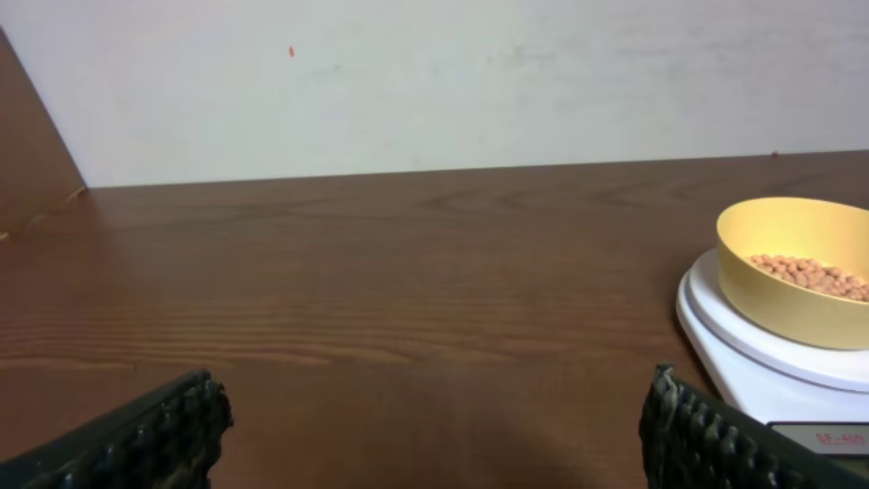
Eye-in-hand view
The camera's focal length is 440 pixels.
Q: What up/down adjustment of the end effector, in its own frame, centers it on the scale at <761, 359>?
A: Down by 4.2 inches
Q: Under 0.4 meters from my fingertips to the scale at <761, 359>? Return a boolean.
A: True
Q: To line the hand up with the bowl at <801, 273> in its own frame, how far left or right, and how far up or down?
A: Right by 9.6 inches / down by 2.9 inches
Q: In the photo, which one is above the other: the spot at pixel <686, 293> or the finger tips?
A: The spot at pixel <686, 293>
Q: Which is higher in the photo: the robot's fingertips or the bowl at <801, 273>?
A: The bowl at <801, 273>
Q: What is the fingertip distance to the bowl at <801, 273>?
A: 12.4 inches
